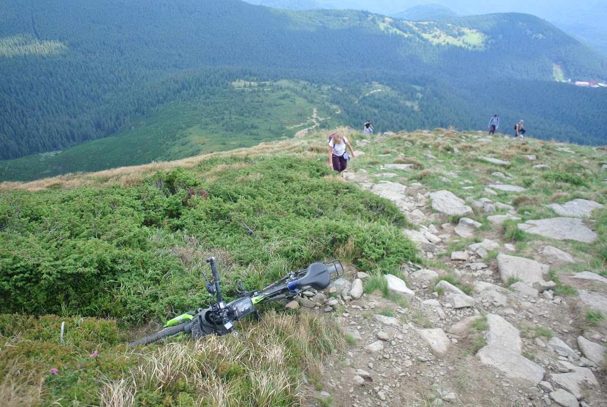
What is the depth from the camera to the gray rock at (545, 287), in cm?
526.6
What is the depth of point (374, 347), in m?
4.180
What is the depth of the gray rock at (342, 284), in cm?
539.1
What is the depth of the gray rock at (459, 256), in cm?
646.1
